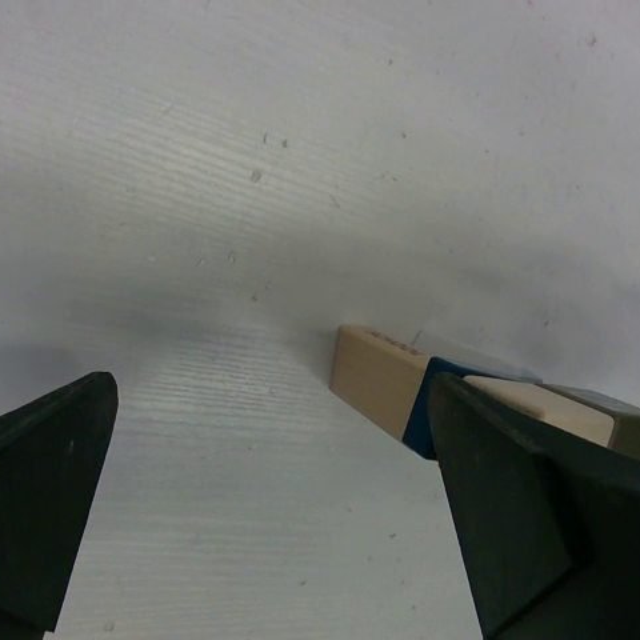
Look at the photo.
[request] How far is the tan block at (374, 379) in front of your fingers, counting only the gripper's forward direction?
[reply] 3.7 centimeters
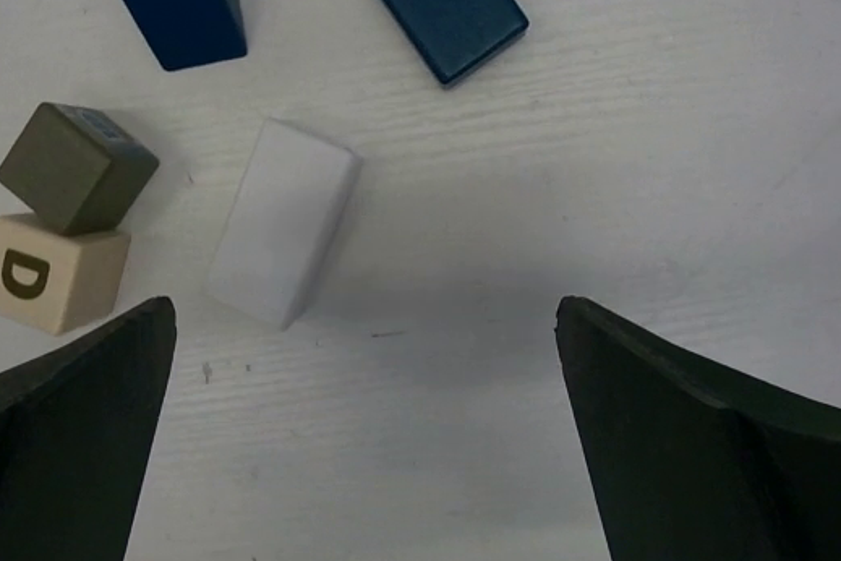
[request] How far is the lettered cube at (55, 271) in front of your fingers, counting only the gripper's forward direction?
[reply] 2.7 centimeters
